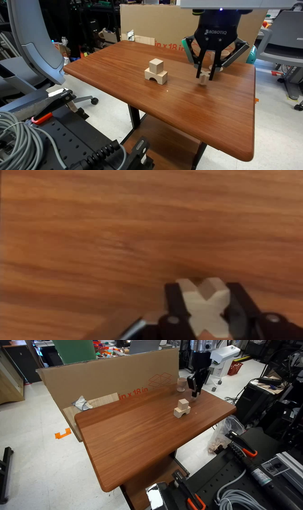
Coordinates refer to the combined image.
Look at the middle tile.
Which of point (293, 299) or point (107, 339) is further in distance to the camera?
point (293, 299)

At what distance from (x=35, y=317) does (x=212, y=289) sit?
10.9 centimetres

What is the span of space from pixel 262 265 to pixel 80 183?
0.372ft

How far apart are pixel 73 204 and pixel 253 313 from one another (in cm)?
11.2

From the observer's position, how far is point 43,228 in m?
0.19

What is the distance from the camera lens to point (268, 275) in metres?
0.19

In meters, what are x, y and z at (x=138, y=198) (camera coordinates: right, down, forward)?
(-0.007, -0.031, 0.185)

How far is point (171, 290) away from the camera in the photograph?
6.08 inches

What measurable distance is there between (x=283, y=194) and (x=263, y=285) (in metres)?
0.05

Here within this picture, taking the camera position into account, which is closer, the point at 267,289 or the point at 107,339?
the point at 107,339

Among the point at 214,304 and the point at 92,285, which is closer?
the point at 214,304

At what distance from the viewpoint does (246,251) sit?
0.624 feet

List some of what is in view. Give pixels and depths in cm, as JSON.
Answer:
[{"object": "star block", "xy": [208, 311], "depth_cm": 16.0}]

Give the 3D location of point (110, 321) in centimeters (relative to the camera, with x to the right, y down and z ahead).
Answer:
(-1.5, 2.5, 12.2)

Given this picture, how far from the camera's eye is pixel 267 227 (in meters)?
0.19

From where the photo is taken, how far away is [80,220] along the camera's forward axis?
0.19 metres

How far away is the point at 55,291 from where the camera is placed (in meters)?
0.20

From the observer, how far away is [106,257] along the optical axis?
0.629 ft
